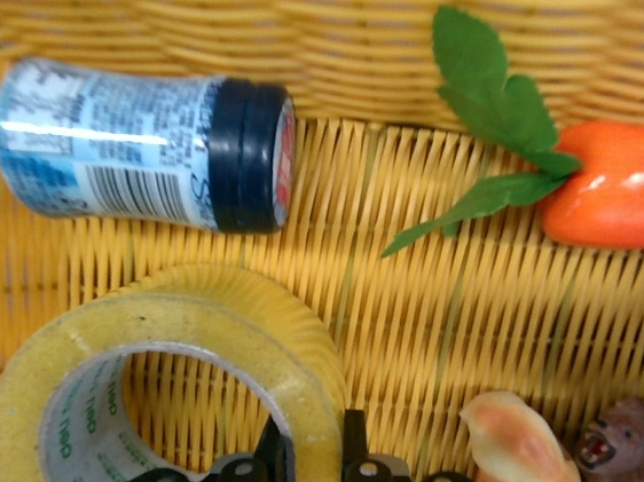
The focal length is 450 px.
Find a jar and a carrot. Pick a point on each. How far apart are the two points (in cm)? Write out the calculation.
Jar: at (139, 143), depth ~ 12.7 cm
Carrot: at (628, 183), depth ~ 13.7 cm
Offset across the image ~ 14.8 cm
Depth offset = 13.7 - 12.7 = 1.0 cm
Total distance = sqrt(offset across the image**2 + depth offset**2) = sqrt(14.8**2 + 1.0**2) = 14.8 cm
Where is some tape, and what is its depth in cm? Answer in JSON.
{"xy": [163, 332], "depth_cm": 11.7}
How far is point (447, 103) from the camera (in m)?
0.150
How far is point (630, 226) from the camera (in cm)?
14.3
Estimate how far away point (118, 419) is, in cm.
17.5
